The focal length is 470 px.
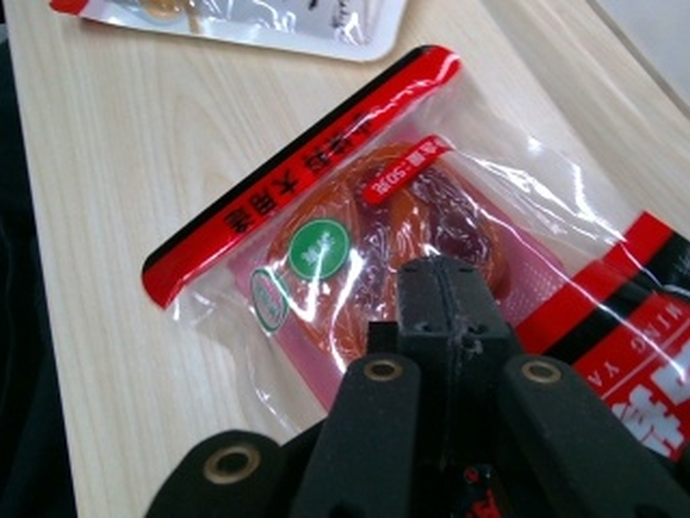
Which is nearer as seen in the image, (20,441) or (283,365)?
(283,365)

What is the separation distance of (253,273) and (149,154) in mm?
81

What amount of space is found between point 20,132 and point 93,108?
0.10 metres

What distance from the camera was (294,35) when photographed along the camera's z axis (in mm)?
177

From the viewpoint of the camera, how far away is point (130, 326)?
0.16 meters

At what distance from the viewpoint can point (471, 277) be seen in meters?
0.09

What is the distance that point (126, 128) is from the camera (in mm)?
192

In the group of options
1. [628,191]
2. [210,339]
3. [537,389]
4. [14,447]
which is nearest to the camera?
[537,389]

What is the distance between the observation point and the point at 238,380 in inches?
5.50

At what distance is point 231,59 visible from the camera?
19.0 centimetres

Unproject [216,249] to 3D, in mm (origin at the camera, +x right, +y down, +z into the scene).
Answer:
(-36, -3, 136)

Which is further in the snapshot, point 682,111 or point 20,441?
point 20,441

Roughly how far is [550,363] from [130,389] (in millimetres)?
128

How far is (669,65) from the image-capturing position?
0.419ft

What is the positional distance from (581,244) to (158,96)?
169 mm

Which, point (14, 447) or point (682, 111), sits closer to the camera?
point (682, 111)

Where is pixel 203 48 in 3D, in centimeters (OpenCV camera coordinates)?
(-5.7, -8.6, 19.7)

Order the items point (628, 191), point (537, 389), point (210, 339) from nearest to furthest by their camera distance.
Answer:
point (537, 389), point (628, 191), point (210, 339)

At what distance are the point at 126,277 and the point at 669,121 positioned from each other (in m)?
0.18

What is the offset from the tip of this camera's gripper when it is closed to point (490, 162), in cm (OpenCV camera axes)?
(2.5, -3.8, 2.7)

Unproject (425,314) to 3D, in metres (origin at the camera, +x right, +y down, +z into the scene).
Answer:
(0.014, 0.009, 0.080)

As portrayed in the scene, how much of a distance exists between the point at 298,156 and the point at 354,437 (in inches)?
3.89

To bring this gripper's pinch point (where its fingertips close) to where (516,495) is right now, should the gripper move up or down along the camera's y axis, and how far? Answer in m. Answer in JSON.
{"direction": "down", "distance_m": 0.025}

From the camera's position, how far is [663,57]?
0.13 metres

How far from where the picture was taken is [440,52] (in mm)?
144

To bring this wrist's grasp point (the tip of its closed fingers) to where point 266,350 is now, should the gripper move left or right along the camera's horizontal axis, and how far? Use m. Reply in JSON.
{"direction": "left", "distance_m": 0.042}

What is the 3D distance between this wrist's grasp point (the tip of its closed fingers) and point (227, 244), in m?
0.06
